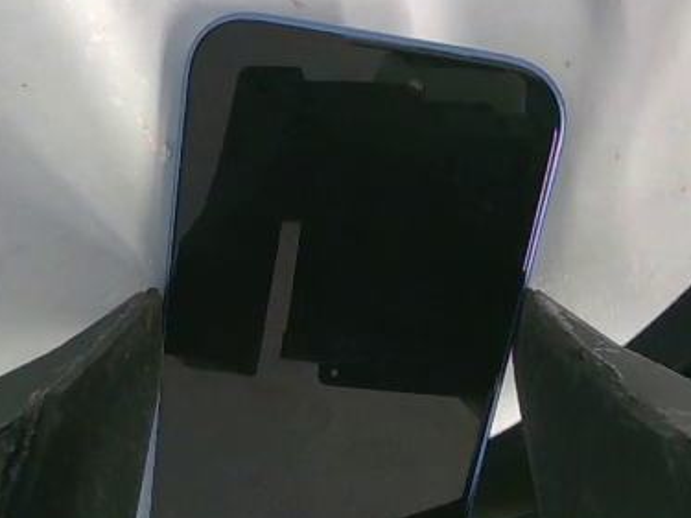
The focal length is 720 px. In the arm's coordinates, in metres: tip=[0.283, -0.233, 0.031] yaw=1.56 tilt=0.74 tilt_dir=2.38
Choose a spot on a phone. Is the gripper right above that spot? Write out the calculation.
Phone: at (360, 253)
Where the gripper would land: (329, 300)
Gap right in the picture ≈ 0.007 m
Gap up in the picture ≈ 0.010 m
Picture right, in the arm's axes = (cos(yaw), sin(yaw)) = (cos(1.56), sin(1.56)) = (0.011, 1.000)
Picture up, in the arm's axes = (-sin(yaw), cos(yaw)) = (-1.000, 0.011)
Move = gap right · picture right + gap up · picture up = 0.007 · (0.011, 1.000) + 0.010 · (-1.000, 0.011) = (-0.010, 0.007) m
New position = tip + move = (0.283, -0.233) + (-0.010, 0.007) = (0.273, -0.226) m
Distance to move = √((-0.010)² + 0.007²) = 0.012 m
Lined up (within 0.02 m)? 0.012 < 0.02, so yes
